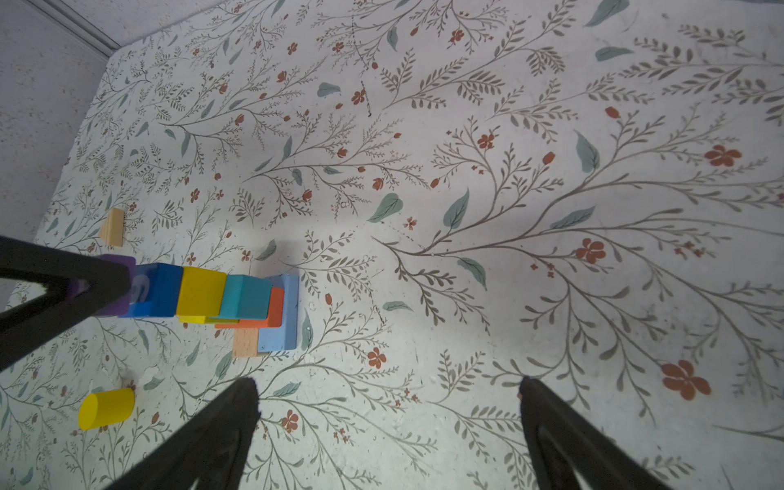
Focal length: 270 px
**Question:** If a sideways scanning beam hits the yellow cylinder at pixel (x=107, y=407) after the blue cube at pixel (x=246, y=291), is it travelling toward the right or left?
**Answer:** Left.

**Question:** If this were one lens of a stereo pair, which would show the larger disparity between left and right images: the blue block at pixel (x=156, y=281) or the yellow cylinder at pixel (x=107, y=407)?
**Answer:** The blue block.

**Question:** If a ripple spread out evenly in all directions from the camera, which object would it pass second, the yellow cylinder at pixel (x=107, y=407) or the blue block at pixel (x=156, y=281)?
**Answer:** The yellow cylinder.

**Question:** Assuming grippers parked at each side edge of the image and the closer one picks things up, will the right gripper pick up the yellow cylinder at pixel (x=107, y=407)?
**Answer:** No.

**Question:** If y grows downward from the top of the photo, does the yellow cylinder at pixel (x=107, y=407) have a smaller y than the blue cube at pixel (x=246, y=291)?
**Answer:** No.

